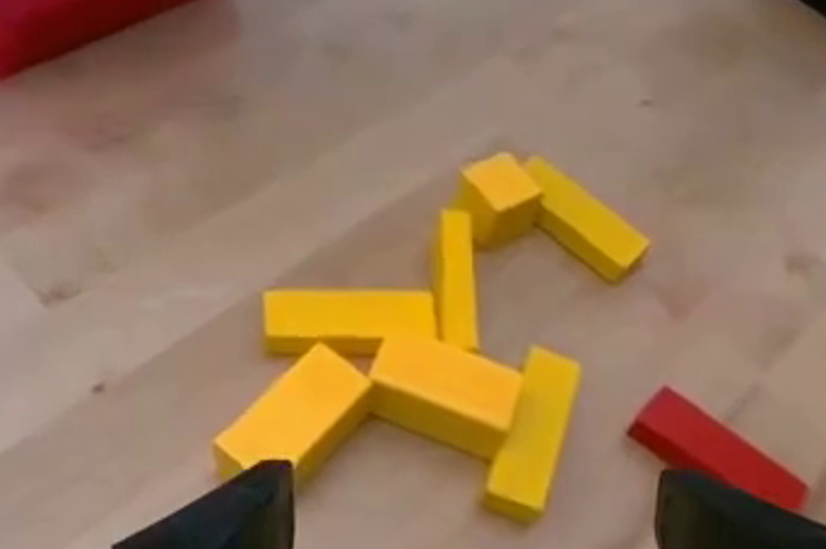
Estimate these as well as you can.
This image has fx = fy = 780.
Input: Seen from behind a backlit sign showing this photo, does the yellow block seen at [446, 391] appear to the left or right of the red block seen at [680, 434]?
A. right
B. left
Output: A.
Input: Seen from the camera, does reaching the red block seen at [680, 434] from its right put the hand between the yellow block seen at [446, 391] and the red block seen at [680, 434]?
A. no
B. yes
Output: A.
